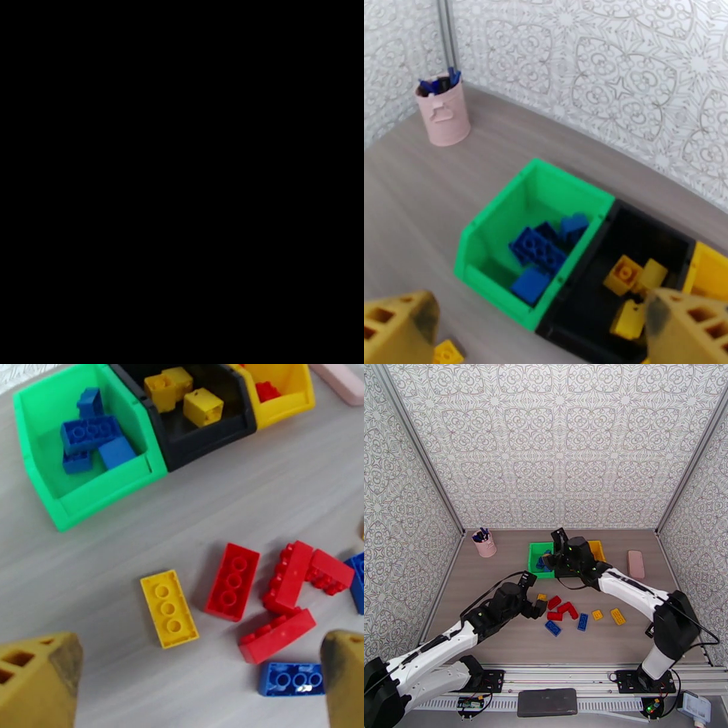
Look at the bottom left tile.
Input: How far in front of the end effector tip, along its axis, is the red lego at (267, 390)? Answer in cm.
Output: About 34.2 centimeters.
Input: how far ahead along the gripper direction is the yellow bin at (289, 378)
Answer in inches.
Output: About 13.5 inches.
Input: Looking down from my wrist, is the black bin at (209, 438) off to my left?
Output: Nope.
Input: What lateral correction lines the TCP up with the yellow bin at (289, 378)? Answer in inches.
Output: Right 5.3 inches.
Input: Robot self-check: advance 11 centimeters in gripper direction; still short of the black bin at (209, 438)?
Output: Yep.
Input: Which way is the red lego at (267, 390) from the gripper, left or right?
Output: Right.
